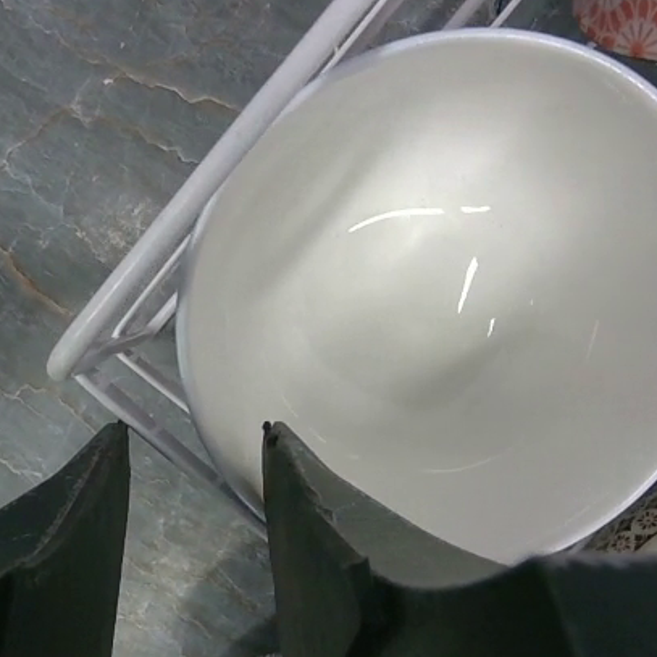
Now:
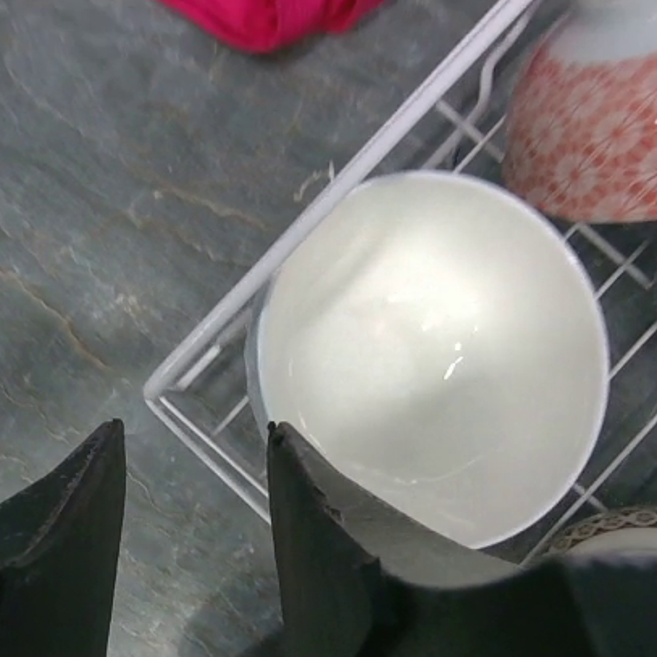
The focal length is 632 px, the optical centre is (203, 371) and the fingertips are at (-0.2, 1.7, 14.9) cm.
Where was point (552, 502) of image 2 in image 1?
[654, 477]
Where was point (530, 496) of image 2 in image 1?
[620, 471]
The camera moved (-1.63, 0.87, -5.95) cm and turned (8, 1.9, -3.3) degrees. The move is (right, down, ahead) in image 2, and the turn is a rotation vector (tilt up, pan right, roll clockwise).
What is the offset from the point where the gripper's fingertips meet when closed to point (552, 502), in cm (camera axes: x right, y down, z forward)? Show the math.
Same point in image 1: (654, 477)
Lens distortion: small
Corrected for the turn = (654, 477) rotated by (-8, -1.9, 3.3) degrees = (629, 593)
Shift in y = 593 - 502 = 91 px
Pixels from centre = 593 - 371 = 222 px
Depth = (focal length * move down - pixels from centre * move ahead) / shift = (632 * 0.87 - 222 * (-5.95)) / 91 = (549.84 - (-1320.9)) / 91 = 1870.74 / 91 = 20.6 cm
Right of the camera: about 11.6 cm
Down from the camera: about 4.3 cm
From the fingertips = (right, down, depth) - fingertips = (11.6, 4.3, 20.6) - (-0.2, 1.7, 14.9) = (11.8, 2.6, 5.7) cm
Would closing now pinch that exact spot? no
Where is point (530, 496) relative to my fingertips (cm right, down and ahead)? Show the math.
Same point in image 1: (620, 471)
Lens distortion: small
Corrected for the turn = (620, 471) rotated by (-8, -1.9, 3.3) degrees = (595, 585)
Shift in y = 585 - 496 = 89 px
Pixels from centre = 585 - 371 = 214 px
Depth = (focal length * move down - pixels from centre * move ahead) / shift = (632 * 0.87 - 214 * (-5.95)) / 89 = (549.84 - (-1273.3)) / 89 = 1823.14 / 89 = 20.5 cm
Right of the camera: about 10.8 cm
Down from the camera: about 4.1 cm
From the fingertips = (right, down, depth) - fingertips = (10.8, 4.1, 20.5) - (-0.2, 1.7, 14.9) = (11.0, 2.4, 5.6) cm
Would closing now pinch that exact spot? no
